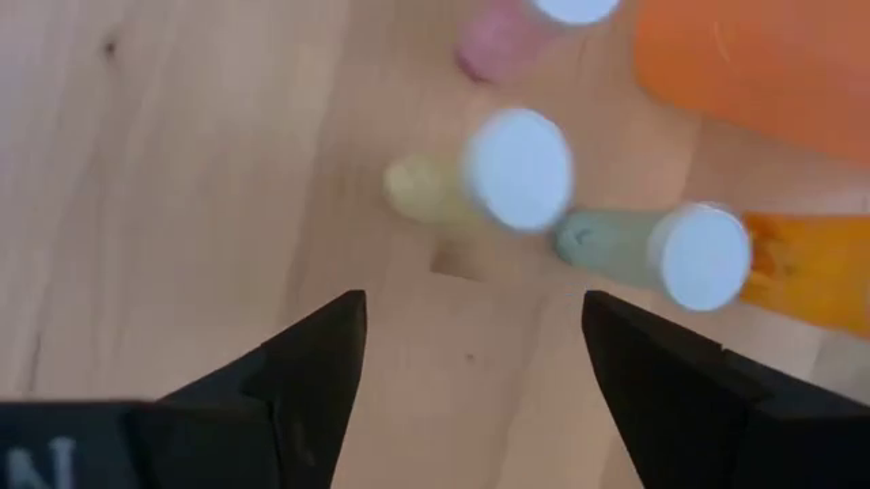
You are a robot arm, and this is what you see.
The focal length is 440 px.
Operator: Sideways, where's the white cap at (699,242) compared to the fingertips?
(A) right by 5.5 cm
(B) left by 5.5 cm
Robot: (A)
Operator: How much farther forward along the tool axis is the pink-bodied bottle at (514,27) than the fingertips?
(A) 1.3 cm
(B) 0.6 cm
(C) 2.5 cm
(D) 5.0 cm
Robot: (C)
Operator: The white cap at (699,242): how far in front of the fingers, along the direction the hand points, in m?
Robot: 0.006 m
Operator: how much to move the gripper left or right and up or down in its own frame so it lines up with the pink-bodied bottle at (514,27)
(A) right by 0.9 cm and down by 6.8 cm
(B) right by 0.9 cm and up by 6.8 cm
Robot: (B)
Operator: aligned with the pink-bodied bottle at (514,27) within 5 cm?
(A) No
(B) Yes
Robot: (A)
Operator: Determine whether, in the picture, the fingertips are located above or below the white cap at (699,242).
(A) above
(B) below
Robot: (B)
